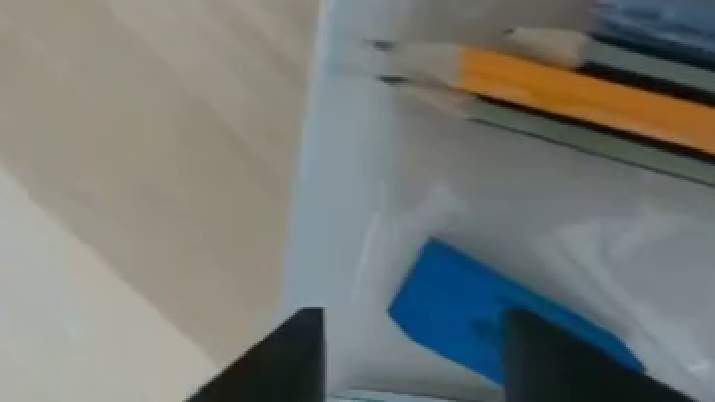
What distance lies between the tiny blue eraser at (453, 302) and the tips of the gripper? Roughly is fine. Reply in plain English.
Straight-line range from the fingertips to the tiny blue eraser at (453, 302): 2 centimetres.
